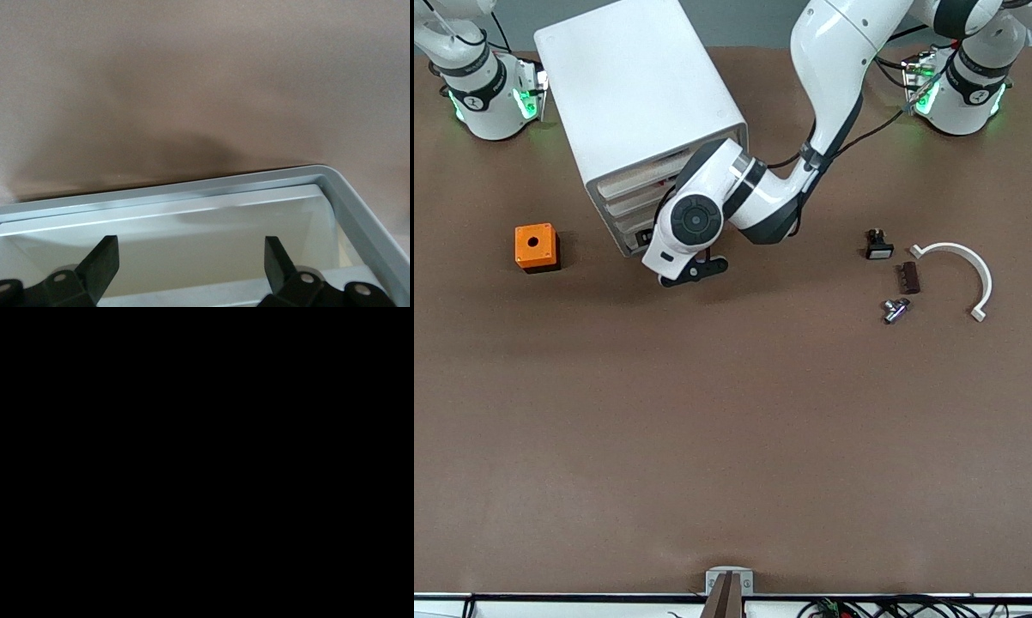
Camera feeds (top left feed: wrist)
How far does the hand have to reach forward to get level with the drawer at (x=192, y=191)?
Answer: Around 2.7 cm.
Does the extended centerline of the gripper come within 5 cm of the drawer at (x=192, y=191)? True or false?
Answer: True.
